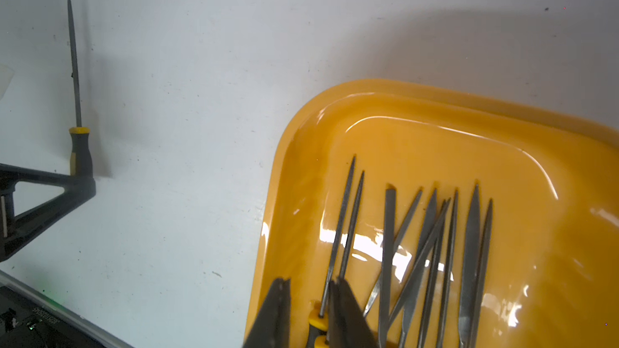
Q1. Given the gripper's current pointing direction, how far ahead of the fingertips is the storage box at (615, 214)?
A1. I'd say 4.3 centimeters.

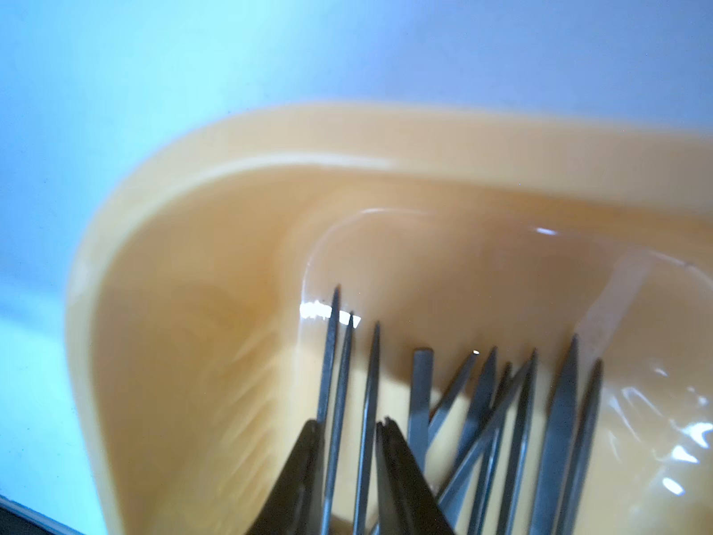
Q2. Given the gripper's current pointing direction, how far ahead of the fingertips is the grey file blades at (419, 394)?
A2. I'd say 1.4 centimeters.

